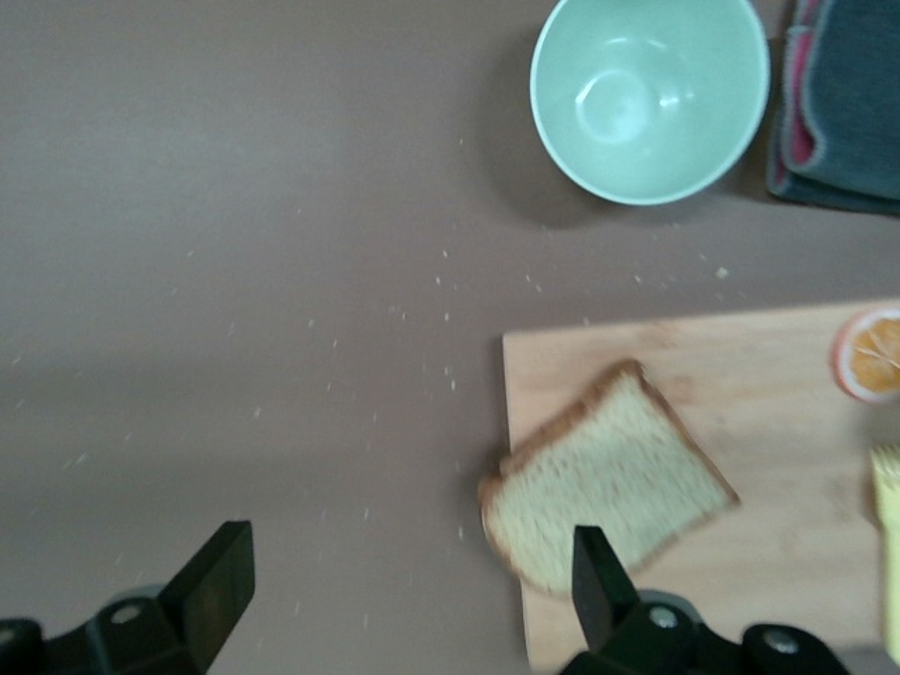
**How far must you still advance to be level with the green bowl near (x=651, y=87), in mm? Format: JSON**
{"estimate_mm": 167}

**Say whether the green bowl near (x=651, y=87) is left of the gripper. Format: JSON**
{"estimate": false}

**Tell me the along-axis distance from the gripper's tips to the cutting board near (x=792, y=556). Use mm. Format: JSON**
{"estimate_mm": 184}

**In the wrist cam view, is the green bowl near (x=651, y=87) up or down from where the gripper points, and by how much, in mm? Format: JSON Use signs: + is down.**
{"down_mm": -186}

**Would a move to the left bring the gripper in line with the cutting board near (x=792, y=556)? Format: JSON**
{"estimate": false}

